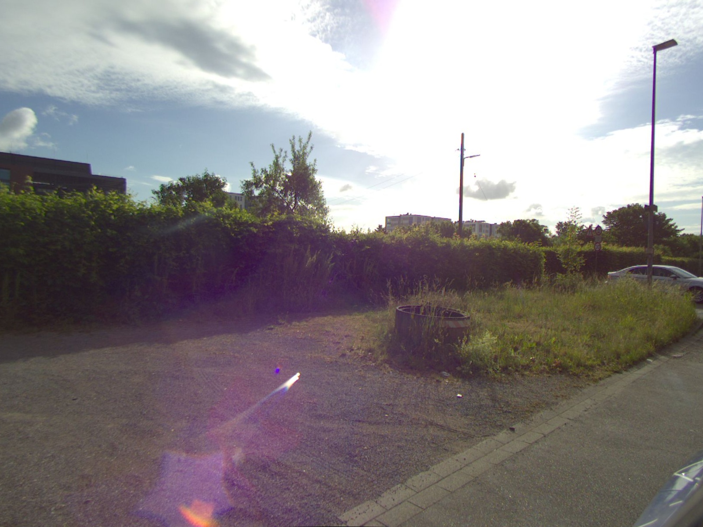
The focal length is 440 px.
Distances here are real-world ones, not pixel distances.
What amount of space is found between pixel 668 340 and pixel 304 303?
709 cm

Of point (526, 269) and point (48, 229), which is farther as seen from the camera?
point (526, 269)

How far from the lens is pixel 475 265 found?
16.6m

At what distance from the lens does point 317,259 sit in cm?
1161

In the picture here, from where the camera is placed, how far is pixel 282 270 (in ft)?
35.3

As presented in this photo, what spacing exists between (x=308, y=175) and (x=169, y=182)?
280 inches

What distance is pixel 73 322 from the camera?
23.0 feet

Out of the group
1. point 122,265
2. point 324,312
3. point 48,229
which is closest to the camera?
point 48,229

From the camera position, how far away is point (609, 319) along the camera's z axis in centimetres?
979

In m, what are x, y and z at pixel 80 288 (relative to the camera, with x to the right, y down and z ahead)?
(-5.20, 0.46, 8.20)

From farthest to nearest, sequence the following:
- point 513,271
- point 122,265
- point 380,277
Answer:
point 513,271
point 380,277
point 122,265

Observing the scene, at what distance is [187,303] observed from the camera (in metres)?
8.83

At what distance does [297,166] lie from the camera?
16.7 metres

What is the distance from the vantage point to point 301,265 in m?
10.4

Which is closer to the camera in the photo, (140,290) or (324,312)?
(140,290)

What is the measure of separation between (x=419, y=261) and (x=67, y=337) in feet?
33.9

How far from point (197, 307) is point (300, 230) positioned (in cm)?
328

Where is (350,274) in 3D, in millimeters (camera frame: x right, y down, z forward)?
(-34, 296, 11840)

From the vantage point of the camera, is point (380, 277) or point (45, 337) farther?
point (380, 277)

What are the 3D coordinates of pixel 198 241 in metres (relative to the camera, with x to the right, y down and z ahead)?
(-3.22, -0.45, 9.08)

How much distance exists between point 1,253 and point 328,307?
6.11 meters

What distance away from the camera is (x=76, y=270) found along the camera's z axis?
7480 millimetres

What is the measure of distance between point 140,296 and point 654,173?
1536 cm
